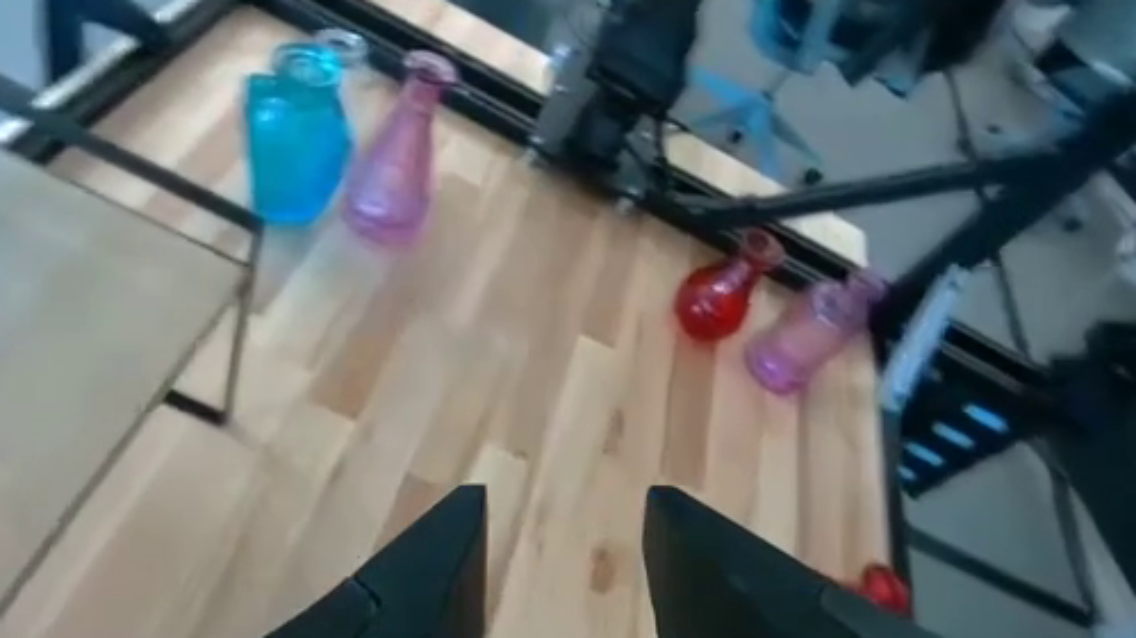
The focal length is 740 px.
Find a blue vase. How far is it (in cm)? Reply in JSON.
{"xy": [301, 142], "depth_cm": 50.6}
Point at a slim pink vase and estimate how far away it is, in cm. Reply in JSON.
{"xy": [392, 181], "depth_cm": 56.7}
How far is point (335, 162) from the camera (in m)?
0.534
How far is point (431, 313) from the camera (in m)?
0.580
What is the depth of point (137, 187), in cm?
53.8
